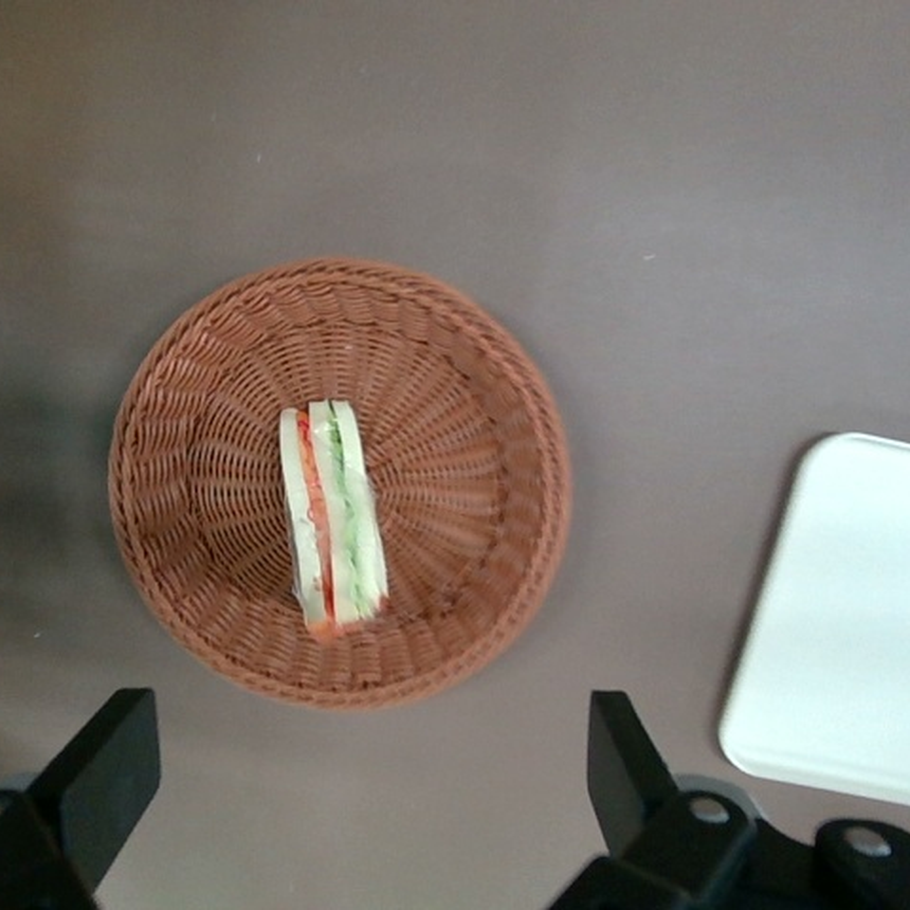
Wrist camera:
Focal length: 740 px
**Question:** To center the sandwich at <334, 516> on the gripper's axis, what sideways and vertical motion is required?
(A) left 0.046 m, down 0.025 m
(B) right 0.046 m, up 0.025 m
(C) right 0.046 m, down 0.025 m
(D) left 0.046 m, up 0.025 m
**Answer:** A

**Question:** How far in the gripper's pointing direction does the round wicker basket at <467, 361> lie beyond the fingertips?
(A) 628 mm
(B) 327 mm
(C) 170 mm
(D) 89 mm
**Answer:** B

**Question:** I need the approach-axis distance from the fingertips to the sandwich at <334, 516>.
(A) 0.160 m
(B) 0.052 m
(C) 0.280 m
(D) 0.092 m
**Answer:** C

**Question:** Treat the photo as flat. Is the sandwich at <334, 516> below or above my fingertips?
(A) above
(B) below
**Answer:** A

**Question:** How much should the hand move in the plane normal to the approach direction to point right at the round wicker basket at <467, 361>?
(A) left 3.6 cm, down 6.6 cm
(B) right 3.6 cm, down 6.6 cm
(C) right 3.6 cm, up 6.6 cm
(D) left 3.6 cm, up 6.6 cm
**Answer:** C

